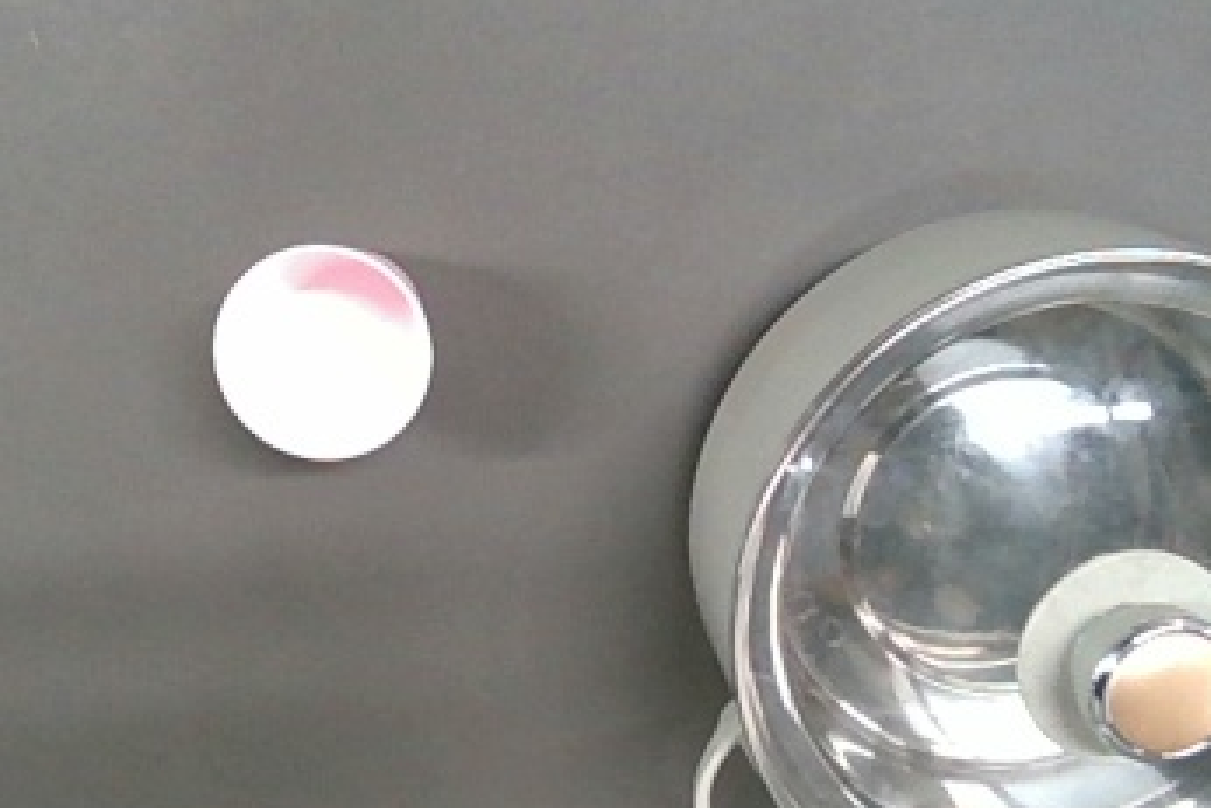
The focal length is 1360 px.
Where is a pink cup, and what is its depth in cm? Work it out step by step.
Location: (320, 351)
Endpoints: (211, 355), (432, 355)
Size in the image = 432 - 211 = 221 px
Actual size: about 7.8 cm
Distance = focal length * actual size / size in the image = 1360 * 7.8 / 221 = 48.0 cm
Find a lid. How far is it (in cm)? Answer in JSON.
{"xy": [1100, 599], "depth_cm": 40.4}
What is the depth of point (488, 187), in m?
0.542
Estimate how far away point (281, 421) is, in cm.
48.3
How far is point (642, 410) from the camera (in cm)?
56.5
